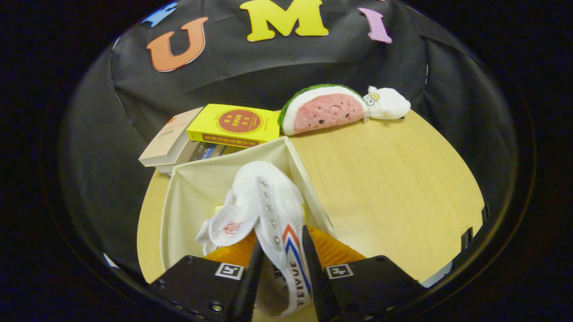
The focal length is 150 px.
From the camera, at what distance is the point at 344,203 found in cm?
28.4

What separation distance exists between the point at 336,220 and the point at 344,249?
0.632 ft

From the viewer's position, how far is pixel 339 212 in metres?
0.271

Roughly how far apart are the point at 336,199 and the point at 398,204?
0.485 feet

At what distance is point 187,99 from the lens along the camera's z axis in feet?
1.783

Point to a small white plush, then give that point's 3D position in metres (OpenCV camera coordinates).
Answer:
(387,103), at (0.347, -0.228, 0.408)

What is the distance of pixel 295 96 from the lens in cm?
40.5

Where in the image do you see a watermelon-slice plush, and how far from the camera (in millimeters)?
[323,108], 393 millimeters

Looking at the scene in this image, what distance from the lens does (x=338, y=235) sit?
23.7 centimetres

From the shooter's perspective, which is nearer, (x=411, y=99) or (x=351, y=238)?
(x=351, y=238)

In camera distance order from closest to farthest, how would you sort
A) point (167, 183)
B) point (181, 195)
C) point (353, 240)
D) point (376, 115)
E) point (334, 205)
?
point (181, 195), point (353, 240), point (334, 205), point (167, 183), point (376, 115)

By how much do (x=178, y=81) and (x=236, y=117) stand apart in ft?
1.439

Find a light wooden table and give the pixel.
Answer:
(385, 177)

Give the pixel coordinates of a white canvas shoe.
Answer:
[266, 206]

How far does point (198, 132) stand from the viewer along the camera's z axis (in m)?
0.351

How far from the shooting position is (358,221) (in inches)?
9.79

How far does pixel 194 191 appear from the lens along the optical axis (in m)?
0.236

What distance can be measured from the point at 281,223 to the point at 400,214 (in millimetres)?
280

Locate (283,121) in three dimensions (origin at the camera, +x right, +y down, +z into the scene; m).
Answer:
(-0.008, -0.128, 0.425)

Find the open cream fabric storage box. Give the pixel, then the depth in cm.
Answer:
[189, 186], 22.7 cm

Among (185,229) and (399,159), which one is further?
(399,159)

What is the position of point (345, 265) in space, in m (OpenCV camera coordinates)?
(0.032, 0.066, 0.060)
